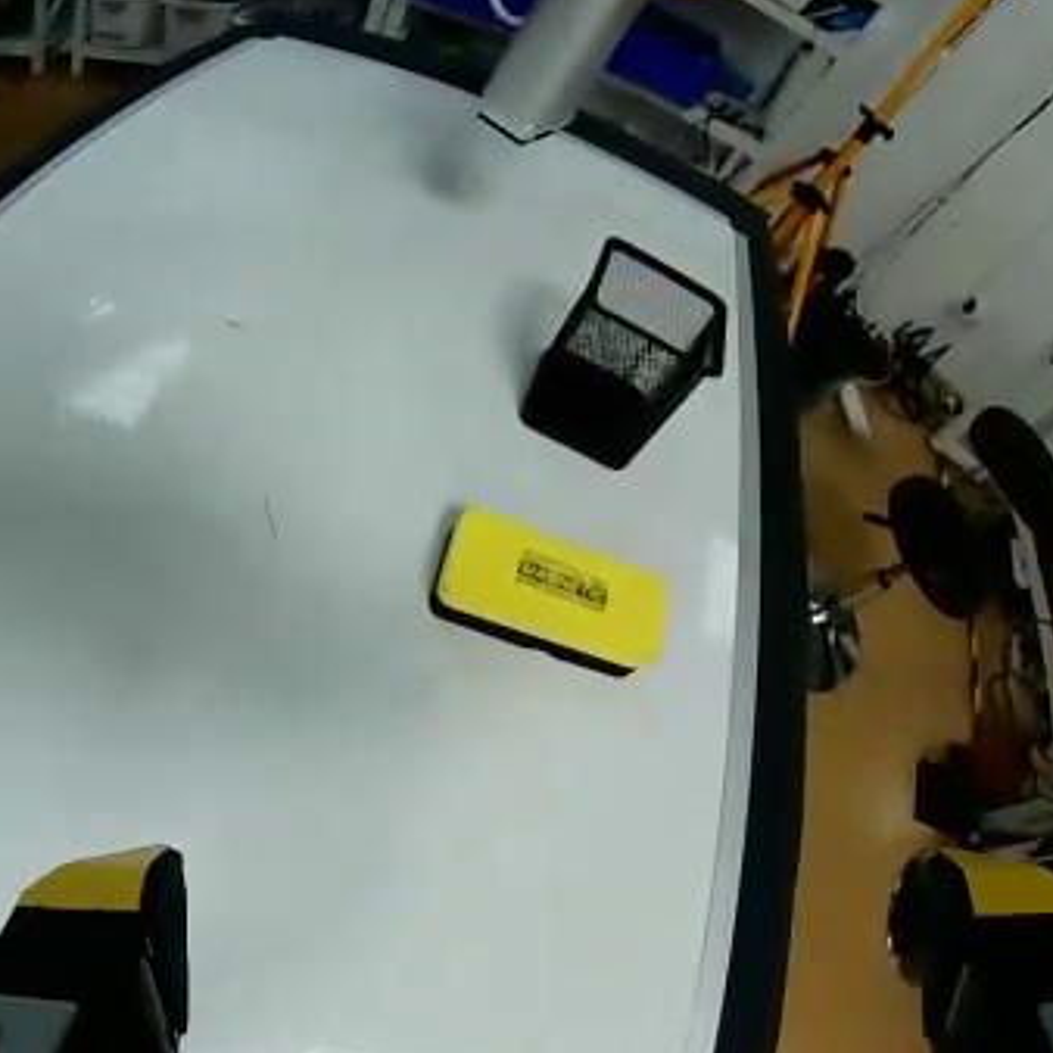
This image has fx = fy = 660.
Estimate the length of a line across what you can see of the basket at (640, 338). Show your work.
Actual span: about 7.0 cm
Opposite edges: (566, 328), (686, 394)
Apparent span = sqrt((686 - 566)^2 + (394 - 328)^2) = 137 px
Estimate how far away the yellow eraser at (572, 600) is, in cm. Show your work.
Actual span: about 11.0 cm
Opposite edges: (443, 557), (662, 630)
Apparent span = sqrt((662 - 443)^2 + (630 - 557)^2) = 231 px
Distance from the camera = focal length * actual span / apparent span = 660 * 11.0 / 231 = 31.4 cm
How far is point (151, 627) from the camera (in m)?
0.24
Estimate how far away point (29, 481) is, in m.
0.24
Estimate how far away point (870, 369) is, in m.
1.94
